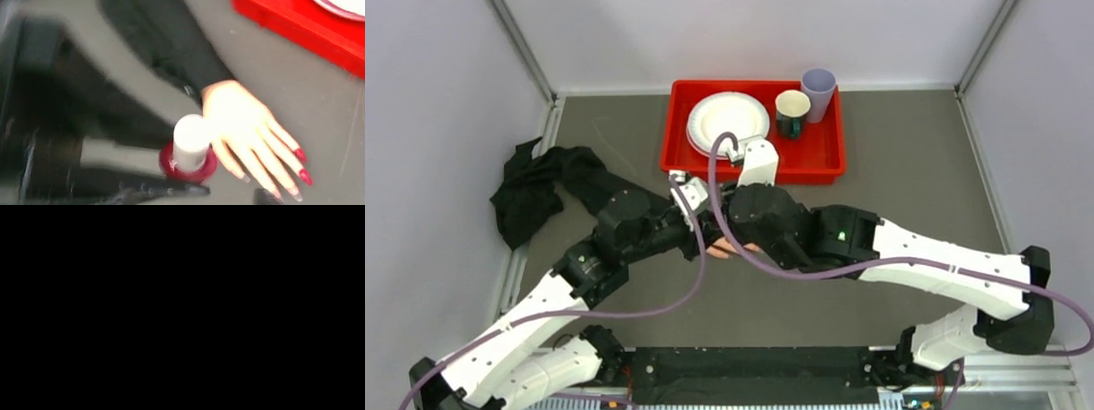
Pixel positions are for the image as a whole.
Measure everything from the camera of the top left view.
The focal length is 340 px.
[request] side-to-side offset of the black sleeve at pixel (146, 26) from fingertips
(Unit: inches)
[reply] Looks like 3.2 in left.
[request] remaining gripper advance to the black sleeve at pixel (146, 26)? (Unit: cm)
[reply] Roughly 36.9 cm.
